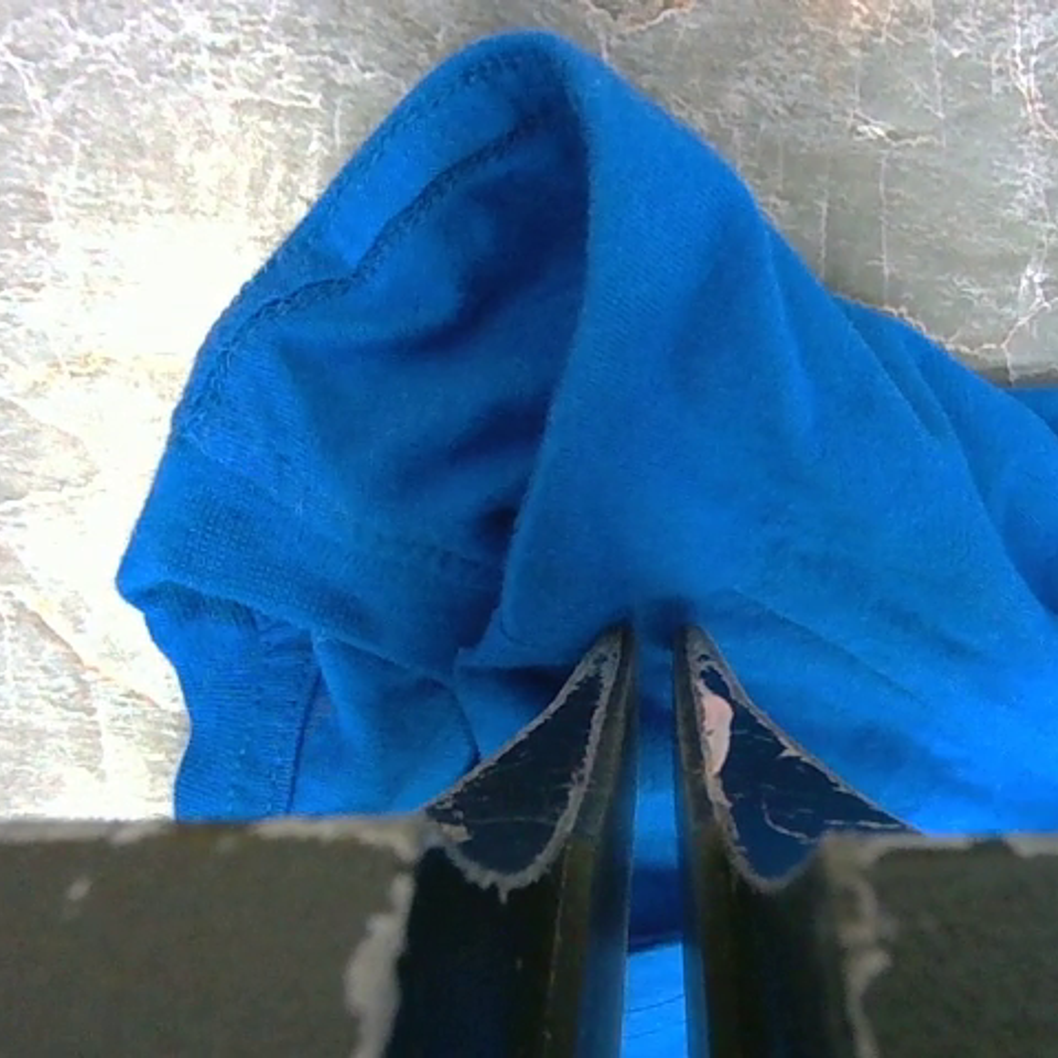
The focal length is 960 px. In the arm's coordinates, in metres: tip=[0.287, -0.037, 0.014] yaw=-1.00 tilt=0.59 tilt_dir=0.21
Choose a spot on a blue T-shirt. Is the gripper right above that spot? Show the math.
Blue T-shirt: pixel (774, 441)
Where the gripper would land: (643, 636)
Error right in the picture ≈ 0.015 m
Error up in the picture ≈ 0.035 m
Picture right, in the arm's axes = (cos(yaw), sin(yaw)) = (cos(-1.00), sin(-1.00)) = (0.540, -0.841)
Picture up, in the arm's axes = (-sin(yaw), cos(yaw)) = (0.841, 0.540)
Move = error right · picture right + error up · picture up = 0.015 · (0.540, -0.841) + 0.035 · (0.841, 0.540) = (0.038, 0.006) m
New position = tip + move = (0.287, -0.037) + (0.038, 0.006) = (0.325, -0.031) m
Length of the move = √(0.038² + 0.006²) = 0.038 m
Lined up (within 0.02 m)? 0.038 ≥ 0.02, so no
